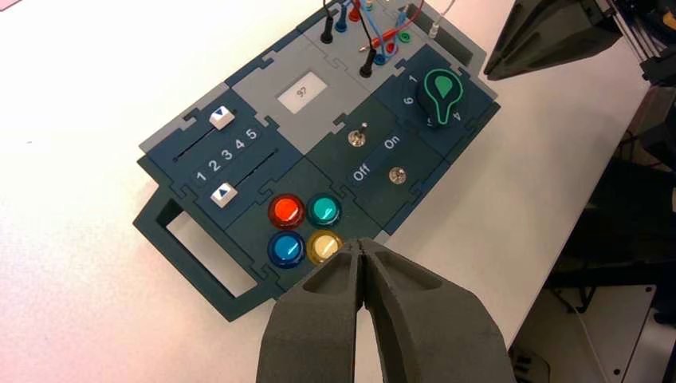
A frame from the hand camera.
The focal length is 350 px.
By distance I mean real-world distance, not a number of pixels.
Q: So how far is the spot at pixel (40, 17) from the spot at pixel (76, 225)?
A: 26.2 cm.
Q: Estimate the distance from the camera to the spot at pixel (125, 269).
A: 35.3 cm.
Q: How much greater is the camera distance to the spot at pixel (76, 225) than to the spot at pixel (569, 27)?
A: 14.1 cm.
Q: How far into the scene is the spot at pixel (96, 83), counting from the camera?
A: 39.9 cm.
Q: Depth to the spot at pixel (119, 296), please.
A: 34.6 cm.
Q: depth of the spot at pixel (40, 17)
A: 40.8 cm.
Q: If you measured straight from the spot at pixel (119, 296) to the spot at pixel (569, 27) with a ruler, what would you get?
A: 44.2 cm.
